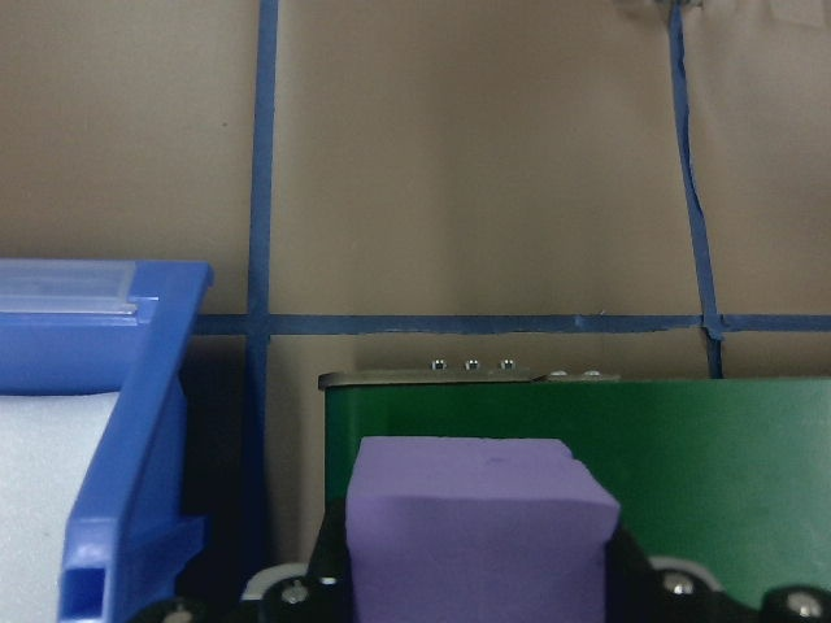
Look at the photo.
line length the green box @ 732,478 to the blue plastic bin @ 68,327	25.9 cm
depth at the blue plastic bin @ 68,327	21.6 cm
